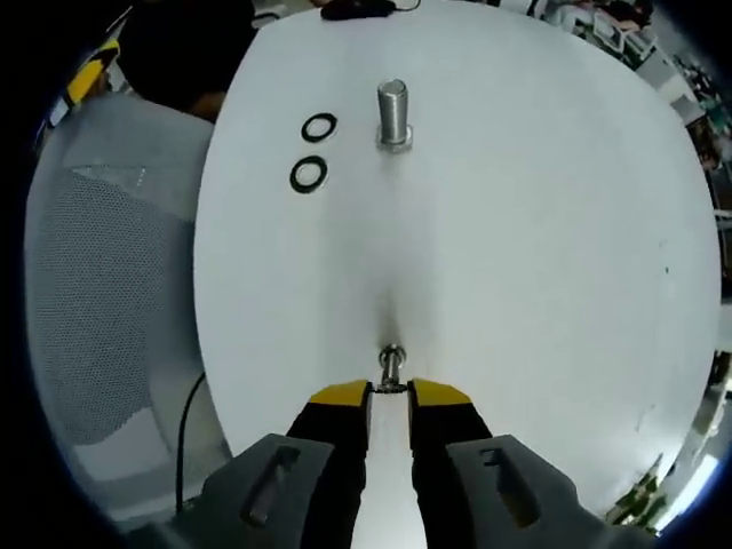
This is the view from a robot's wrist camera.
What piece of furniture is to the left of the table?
A grey mesh chair

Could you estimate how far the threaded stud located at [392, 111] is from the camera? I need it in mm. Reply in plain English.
Looking through the camera, the threaded stud located at [392, 111] is about 134 millimeters away.

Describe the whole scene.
A gripper with yellow-tipped fingers is at a small metal bolt-like part above a white table. A larger threaded bolt stands farther up the table, with two ring-shaped washers beside it. A grey mesh chair is on the left, and cluttered items are visible in the background on the right.

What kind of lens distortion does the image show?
Fisheye distortion with dark corners

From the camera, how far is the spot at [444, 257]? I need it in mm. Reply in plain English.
Measured from the camera, the spot at [444, 257] is 177 millimeters away.

